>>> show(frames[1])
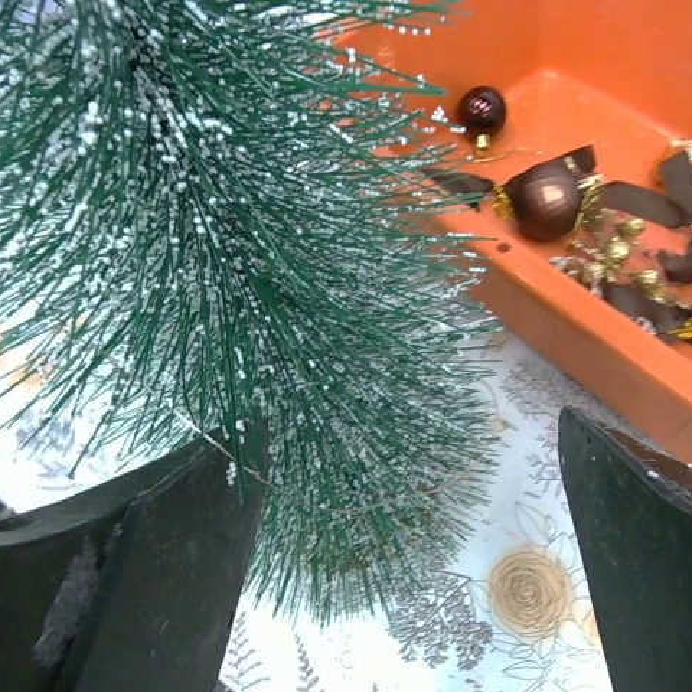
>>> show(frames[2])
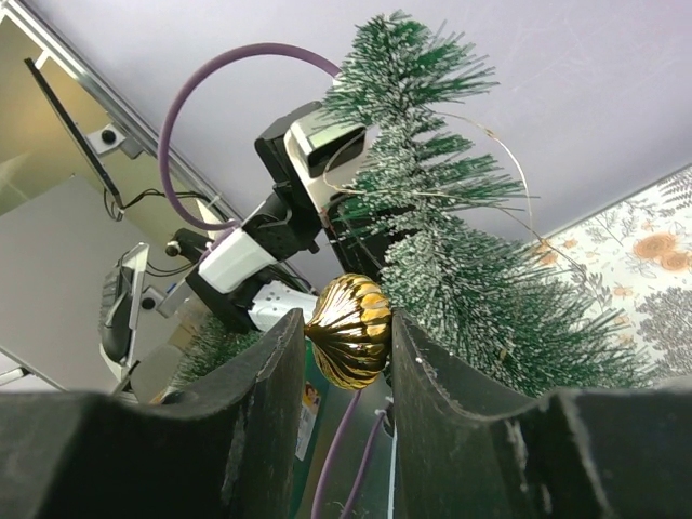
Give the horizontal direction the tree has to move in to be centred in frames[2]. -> left
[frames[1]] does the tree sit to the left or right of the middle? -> left
